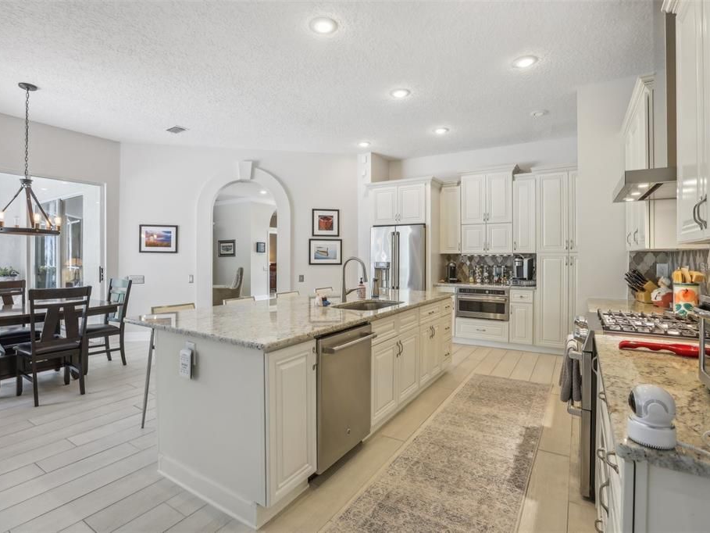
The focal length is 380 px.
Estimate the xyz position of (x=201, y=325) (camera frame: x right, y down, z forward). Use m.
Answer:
(-0.86, 0.33, 2.08)

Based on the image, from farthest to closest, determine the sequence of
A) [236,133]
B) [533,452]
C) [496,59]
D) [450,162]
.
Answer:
[450,162] > [236,133] > [496,59] > [533,452]

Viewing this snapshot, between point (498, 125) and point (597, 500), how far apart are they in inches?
166

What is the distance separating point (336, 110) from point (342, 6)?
176 centimetres

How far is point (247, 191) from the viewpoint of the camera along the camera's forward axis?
8.81m

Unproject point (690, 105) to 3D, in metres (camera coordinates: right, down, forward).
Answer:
(1.28, -0.62, 1.49)

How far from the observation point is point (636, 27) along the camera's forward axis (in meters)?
2.75

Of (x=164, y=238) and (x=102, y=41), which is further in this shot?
(x=164, y=238)

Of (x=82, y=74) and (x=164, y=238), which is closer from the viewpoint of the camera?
(x=82, y=74)

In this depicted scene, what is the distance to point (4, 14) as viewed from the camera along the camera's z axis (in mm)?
2491

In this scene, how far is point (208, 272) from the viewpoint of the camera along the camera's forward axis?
5603 mm

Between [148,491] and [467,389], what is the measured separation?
2727mm

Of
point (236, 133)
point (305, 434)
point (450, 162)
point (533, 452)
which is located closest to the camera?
point (305, 434)

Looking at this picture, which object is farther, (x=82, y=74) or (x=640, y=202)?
(x=82, y=74)

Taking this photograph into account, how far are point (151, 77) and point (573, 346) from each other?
155 inches

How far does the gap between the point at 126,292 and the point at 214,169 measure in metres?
2.34

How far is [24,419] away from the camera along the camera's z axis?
286cm

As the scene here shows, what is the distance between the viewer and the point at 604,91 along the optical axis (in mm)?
3576

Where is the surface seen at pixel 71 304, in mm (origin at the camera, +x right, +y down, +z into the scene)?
(-2518, 336, 3284)

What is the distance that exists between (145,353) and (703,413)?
211 inches

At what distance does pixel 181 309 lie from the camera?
114 inches

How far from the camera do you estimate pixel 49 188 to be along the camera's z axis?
614 centimetres

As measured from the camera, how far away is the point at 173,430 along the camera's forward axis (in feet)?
6.90
